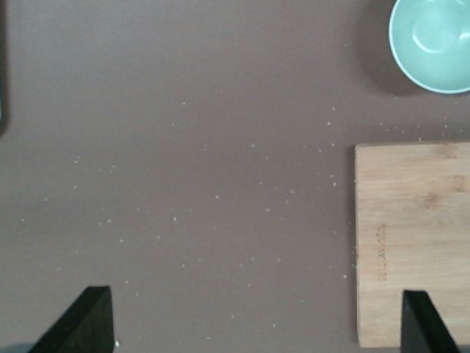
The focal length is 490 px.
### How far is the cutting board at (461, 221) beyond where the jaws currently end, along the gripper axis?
Approx. 35.9 centimeters.

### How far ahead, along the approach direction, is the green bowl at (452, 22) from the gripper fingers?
Estimated 34.9 centimeters.

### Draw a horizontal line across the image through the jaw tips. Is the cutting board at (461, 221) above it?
Yes.

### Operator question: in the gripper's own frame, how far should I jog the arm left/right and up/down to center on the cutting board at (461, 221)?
Move 19.6 centimeters right and 9.0 centimeters down.

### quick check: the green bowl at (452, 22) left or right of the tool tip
I'm going with right.

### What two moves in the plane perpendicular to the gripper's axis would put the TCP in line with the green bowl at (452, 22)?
You'd move 17.5 centimeters right and 12.2 centimeters up.

